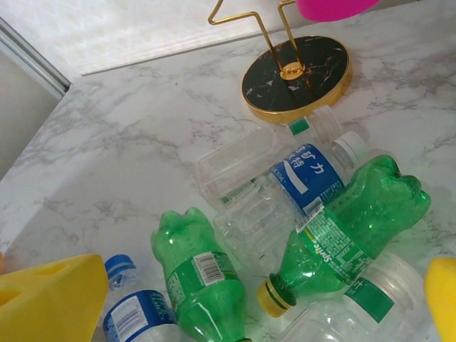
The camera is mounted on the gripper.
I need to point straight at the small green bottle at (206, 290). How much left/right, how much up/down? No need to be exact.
5 centimeters to the left, 14 centimeters down
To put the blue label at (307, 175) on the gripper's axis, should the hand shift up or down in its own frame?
Down
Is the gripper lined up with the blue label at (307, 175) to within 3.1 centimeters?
No
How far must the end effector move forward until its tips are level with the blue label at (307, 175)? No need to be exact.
18 centimeters
